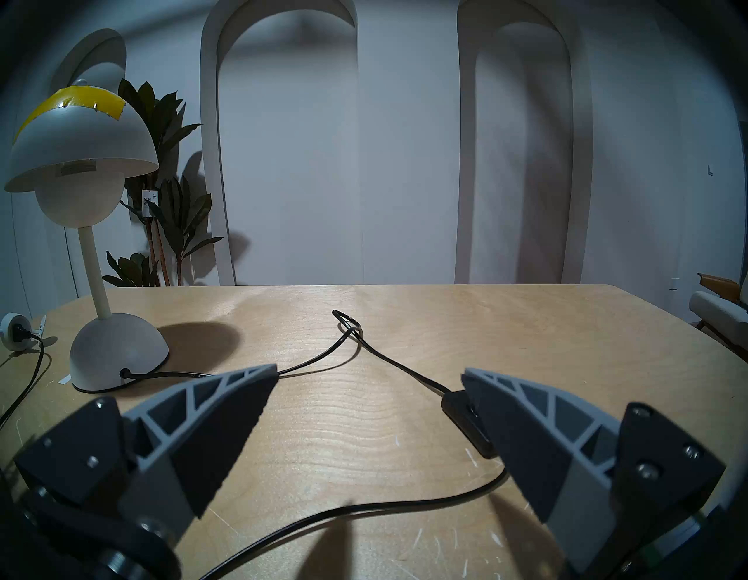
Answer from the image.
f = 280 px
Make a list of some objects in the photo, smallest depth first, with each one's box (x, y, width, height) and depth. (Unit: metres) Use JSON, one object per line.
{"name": "black inline cord switch", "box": [441, 390, 57, 69], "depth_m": 0.212}
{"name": "green potted plant", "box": [118, 78, 82, 208], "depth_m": 1.081}
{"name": "green potted plant", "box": [102, 251, 56, 36], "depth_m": 1.205}
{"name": "green potted plant", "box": [146, 177, 76, 109], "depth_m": 1.352}

